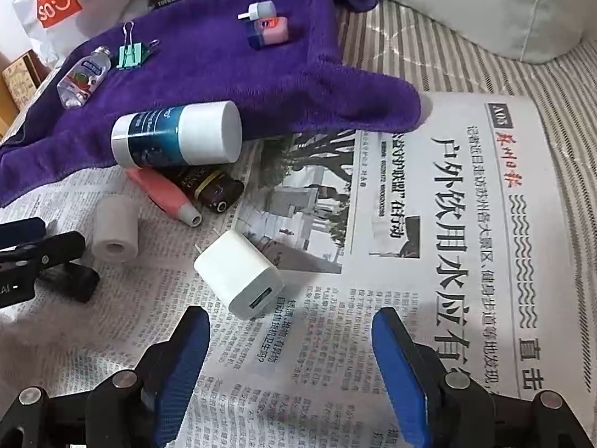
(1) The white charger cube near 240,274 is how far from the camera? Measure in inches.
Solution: 5.4 inches or so.
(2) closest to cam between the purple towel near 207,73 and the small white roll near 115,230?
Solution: The small white roll is nearer.
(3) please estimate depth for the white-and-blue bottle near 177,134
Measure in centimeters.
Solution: About 17.0 centimeters from the camera.
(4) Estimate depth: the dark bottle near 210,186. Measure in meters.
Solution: Close to 0.185 meters.
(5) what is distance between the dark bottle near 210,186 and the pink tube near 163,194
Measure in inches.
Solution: Somewhere around 1.2 inches.
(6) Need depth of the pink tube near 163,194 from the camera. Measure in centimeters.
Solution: About 19.1 centimeters.
